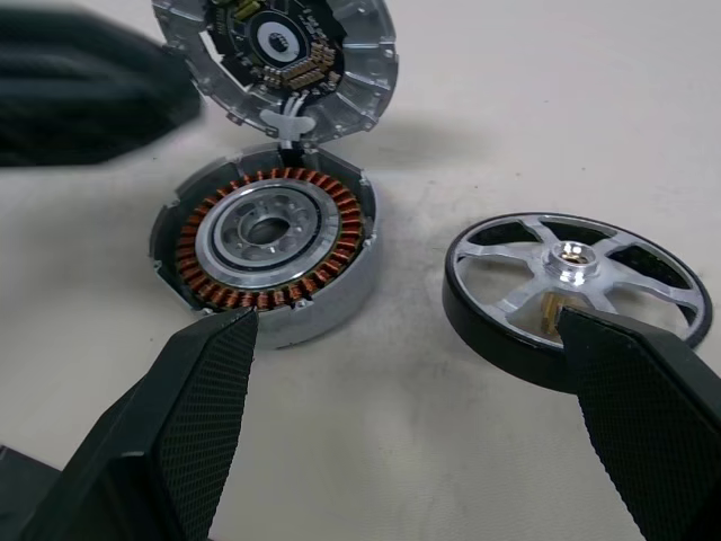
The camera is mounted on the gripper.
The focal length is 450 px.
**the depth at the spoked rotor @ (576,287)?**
About 14.7 cm

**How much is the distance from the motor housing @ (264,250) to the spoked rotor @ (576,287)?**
About 11.5 cm

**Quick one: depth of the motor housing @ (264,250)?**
About 17.9 cm

